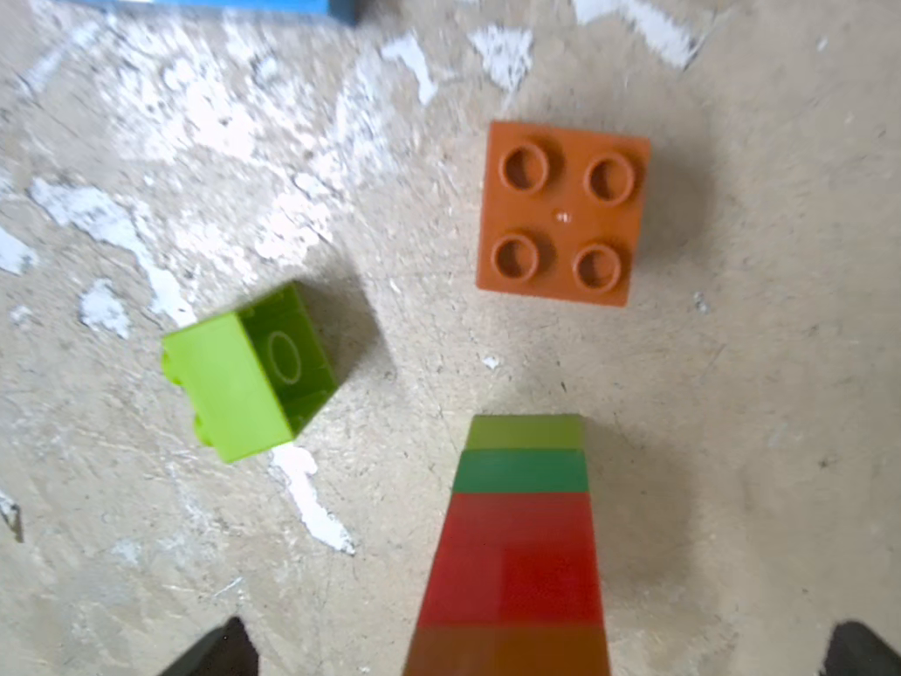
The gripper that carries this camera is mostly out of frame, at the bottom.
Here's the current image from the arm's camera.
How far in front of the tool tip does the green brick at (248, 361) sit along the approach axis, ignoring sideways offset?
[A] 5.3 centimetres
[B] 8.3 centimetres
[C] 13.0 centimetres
[A]
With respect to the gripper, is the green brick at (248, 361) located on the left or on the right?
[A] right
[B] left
[B]
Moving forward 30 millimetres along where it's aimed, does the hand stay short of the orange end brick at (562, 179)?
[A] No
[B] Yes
[B]
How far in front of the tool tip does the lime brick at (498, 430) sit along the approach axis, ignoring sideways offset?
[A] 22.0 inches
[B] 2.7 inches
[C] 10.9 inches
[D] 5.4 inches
[B]
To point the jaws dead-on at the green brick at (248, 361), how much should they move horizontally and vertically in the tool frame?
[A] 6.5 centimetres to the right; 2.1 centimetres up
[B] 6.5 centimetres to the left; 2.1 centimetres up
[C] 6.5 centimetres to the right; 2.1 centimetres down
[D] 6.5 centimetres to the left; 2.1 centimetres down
[B]
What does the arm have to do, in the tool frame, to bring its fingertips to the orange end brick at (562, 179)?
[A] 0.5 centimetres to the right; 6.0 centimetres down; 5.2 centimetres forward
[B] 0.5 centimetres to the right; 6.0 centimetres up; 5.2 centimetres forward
[B]
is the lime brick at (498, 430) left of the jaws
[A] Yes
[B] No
[A]
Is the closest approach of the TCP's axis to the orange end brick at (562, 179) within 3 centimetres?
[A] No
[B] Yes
[A]
